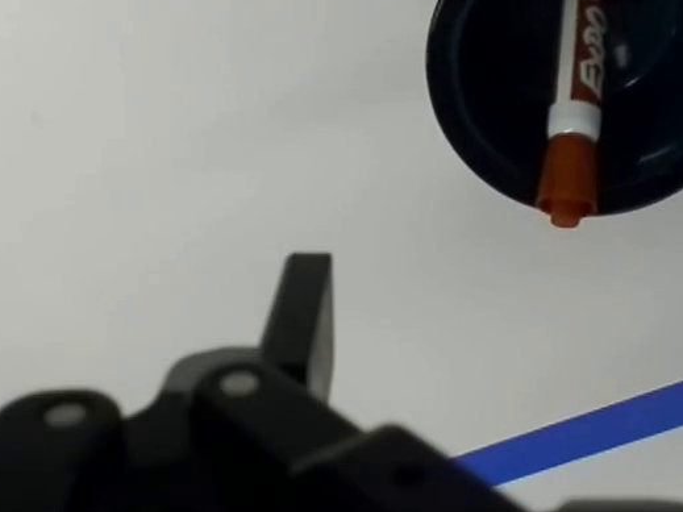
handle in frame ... no
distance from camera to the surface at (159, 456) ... 11.4 cm
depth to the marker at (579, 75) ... 30.7 cm
